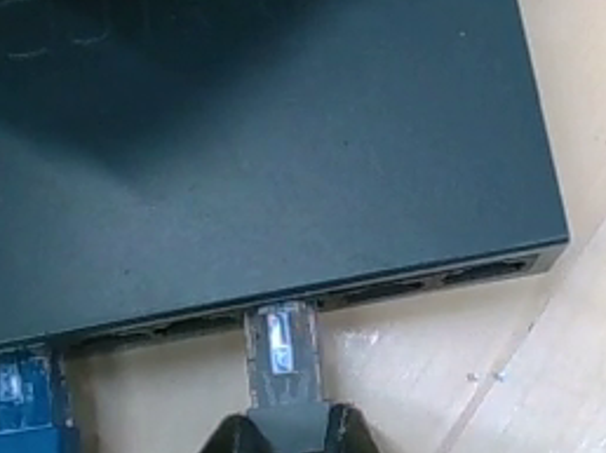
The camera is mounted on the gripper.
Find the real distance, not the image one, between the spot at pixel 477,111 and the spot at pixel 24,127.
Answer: 0.072 m
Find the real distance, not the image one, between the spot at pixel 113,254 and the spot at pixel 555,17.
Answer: 0.087 m
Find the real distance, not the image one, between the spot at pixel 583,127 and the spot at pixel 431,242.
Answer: 0.040 m
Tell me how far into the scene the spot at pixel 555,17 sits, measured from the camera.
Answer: 0.166 m
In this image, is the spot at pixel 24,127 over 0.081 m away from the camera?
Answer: Yes
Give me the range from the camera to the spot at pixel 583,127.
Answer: 0.161 m
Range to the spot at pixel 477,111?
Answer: 0.145 m
